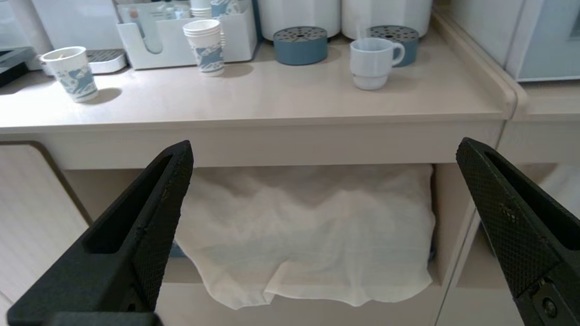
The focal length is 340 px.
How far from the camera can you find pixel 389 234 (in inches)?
32.63

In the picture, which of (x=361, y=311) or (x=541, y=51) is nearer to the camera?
(x=541, y=51)

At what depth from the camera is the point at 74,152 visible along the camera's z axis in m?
0.654

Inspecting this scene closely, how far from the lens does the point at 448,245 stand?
77.3cm

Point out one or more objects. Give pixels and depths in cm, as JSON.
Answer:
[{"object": "white ceramic cup", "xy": [373, 62], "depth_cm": 58.0}, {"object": "white mini fridge", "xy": [492, 19], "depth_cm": 62.8}, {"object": "door", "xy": [569, 35], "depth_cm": 52.2}]

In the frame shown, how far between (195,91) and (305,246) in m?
0.457

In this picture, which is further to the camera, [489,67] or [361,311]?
[361,311]

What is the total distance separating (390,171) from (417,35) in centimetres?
32.7

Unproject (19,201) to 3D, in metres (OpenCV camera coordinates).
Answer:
(-0.575, 0.082, 0.737)

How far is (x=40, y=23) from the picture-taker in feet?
2.693

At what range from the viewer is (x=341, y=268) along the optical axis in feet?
2.770

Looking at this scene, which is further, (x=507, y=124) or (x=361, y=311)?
(x=361, y=311)

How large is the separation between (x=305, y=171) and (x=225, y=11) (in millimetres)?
420

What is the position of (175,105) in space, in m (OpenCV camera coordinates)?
(-0.210, -0.105, 0.634)

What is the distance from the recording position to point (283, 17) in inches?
31.28

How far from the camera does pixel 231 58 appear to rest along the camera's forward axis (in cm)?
77.2

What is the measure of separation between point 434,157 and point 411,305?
19.35 inches

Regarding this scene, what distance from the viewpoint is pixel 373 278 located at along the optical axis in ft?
2.743
